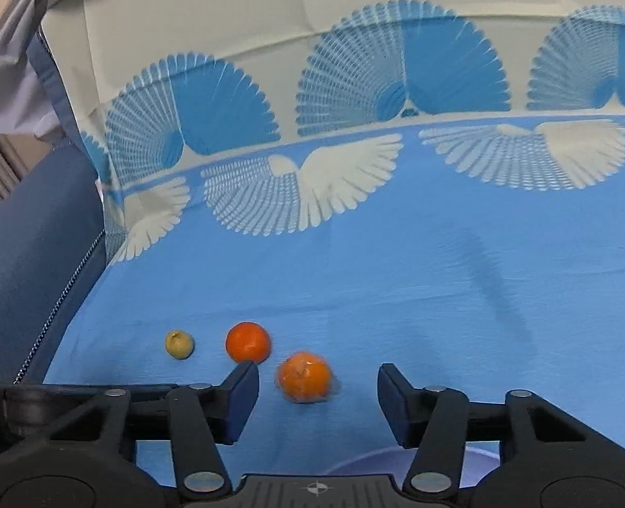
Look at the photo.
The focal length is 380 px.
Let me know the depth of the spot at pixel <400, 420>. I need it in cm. Its depth is about 9.5 cm.
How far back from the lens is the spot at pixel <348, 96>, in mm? Approximately 456 mm.
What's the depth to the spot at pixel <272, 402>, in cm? Roughly 28.0 cm.
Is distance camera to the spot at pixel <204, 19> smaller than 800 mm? Yes.
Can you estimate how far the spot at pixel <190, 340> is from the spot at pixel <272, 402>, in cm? 10.5 cm
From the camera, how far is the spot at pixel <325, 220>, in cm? It's 40.9 cm away.
